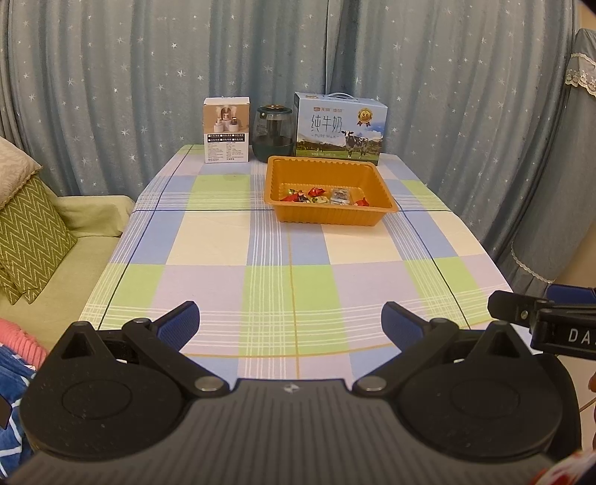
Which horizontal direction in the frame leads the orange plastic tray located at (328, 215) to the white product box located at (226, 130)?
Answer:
left
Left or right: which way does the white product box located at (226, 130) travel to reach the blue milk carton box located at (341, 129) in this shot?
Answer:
right
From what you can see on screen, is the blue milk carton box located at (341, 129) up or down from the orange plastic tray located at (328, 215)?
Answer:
up
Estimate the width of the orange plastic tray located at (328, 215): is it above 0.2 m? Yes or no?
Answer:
Yes
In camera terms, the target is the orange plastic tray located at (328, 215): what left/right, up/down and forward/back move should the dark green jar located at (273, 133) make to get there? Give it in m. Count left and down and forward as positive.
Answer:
[-0.127, 0.259, -0.212]
